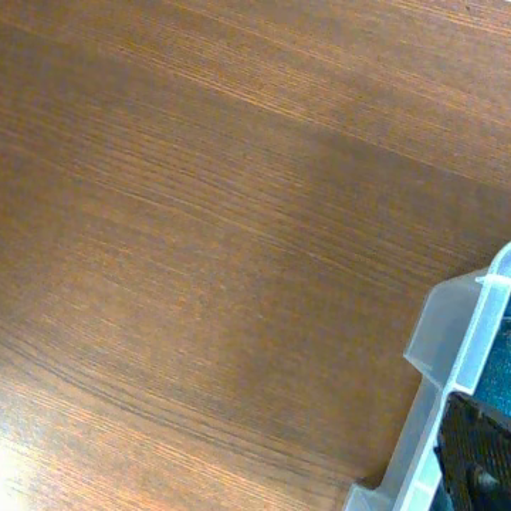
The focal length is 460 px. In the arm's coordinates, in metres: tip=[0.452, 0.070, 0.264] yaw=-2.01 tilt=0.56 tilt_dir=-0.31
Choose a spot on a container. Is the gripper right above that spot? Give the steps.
Container: at (447, 352)
Where the gripper would land: (247, 334)
Offset right in the image ≈ 0.109 m
Offset up in the image ≈ -0.001 m
Image right, in the arm's axes = (cos(yaw), sin(yaw)) = (cos(-2.01), sin(-2.01)) = (-0.425, -0.905)
Image up, in the arm's axes = (-sin(yaw), cos(yaw)) = (0.905, -0.425)
Move = offset right × image right + offset up × image up = 0.109 × (-0.425, -0.905) + (-0.001) × (0.905, -0.425) = (-0.047, -0.098) m
Goal = tip + move = (0.452, 0.070) + (-0.047, -0.098) = (0.405, -0.028) m
Distance to move = √((-0.047)² + (-0.098)²) = 0.109 m
Lined up (within 0.02 m)? 0.109 ≥ 0.02, so no
